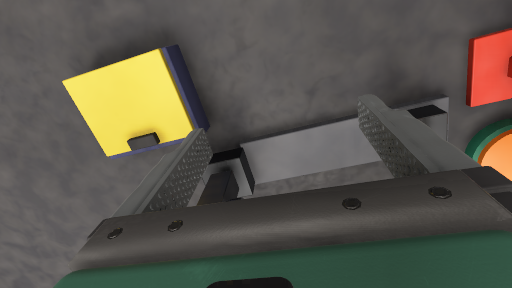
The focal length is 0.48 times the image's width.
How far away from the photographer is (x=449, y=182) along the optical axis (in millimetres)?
64

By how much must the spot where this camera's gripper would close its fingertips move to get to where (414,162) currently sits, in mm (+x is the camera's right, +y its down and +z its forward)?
(43, 19, -89)

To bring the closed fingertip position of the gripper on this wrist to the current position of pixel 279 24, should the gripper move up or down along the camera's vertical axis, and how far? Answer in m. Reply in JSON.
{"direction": "up", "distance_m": 0.147}

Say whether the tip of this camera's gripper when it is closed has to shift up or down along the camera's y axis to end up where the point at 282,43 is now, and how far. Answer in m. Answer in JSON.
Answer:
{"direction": "up", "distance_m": 0.125}

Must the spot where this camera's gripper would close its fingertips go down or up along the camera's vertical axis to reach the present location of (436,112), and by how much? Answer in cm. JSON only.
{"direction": "up", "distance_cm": 2.8}

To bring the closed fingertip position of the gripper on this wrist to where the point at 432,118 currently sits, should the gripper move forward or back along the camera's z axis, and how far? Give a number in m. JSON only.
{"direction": "forward", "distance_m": 0.133}

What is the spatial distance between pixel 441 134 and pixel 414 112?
42 millimetres

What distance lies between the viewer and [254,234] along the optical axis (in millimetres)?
64

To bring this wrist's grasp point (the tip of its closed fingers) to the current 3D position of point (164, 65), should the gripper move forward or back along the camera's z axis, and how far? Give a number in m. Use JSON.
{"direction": "forward", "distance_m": 0.133}

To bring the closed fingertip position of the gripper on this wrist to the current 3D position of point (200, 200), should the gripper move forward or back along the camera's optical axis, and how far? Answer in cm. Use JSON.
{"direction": "forward", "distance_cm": 14.3}

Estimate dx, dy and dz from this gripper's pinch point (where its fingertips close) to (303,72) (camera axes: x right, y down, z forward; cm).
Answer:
(5.0, -9.0, 17.4)

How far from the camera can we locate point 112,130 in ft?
1.201

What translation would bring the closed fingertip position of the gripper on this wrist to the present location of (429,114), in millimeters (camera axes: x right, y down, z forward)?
(203, -26, 136)

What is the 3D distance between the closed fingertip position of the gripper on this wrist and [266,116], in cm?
21.0

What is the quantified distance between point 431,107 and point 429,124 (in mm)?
31

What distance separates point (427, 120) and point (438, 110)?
0.86 inches

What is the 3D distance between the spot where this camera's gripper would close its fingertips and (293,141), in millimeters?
209

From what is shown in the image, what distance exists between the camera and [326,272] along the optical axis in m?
0.049

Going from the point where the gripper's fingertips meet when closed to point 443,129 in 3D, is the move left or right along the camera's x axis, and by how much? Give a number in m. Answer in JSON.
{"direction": "right", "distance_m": 0.222}

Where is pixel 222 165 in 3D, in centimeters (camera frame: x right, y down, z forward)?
(-5.0, 3.2, 37.8)
